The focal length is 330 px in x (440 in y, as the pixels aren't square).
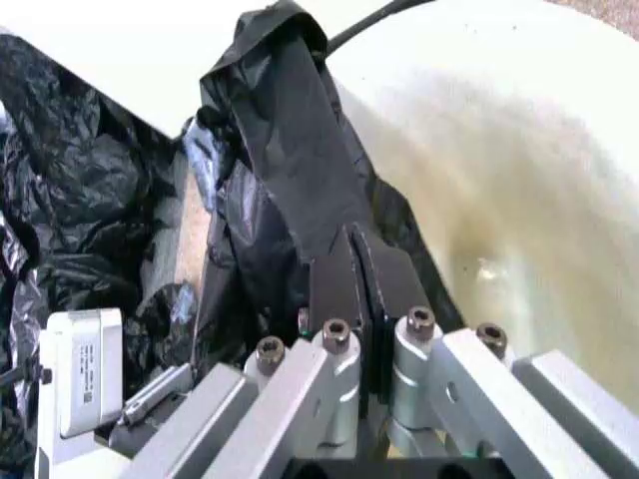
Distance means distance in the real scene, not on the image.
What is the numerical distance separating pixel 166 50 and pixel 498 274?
1.936 ft

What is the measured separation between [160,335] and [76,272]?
211 mm

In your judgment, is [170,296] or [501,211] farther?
[170,296]

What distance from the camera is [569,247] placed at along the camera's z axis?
1.118 feet

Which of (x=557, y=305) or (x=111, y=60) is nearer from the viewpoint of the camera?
(x=557, y=305)

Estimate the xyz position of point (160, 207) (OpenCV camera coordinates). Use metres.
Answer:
(-0.376, -0.065, 0.772)

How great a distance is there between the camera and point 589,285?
32.6 centimetres

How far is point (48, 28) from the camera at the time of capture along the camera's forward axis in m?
0.533

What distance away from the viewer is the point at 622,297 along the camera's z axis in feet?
1.013

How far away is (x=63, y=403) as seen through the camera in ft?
0.452

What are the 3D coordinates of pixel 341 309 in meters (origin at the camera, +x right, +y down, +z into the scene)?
(0.008, 0.015, 0.099)

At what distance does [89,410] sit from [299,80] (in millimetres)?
152

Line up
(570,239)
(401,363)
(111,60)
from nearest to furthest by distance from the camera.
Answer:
1. (401,363)
2. (570,239)
3. (111,60)

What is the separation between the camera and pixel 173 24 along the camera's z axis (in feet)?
1.715

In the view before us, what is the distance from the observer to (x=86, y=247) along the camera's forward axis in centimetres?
68.7

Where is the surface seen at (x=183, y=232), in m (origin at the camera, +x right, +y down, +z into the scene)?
(-0.309, -0.019, 0.746)

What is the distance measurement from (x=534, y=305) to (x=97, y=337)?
0.409 metres

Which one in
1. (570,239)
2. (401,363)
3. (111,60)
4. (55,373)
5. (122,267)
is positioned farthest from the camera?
(122,267)

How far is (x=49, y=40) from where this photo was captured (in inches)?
21.77

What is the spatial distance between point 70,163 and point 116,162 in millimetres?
83

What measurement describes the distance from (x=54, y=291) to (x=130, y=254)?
0.491ft

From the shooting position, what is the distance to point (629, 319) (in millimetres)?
302

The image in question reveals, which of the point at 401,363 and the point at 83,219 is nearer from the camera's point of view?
the point at 401,363
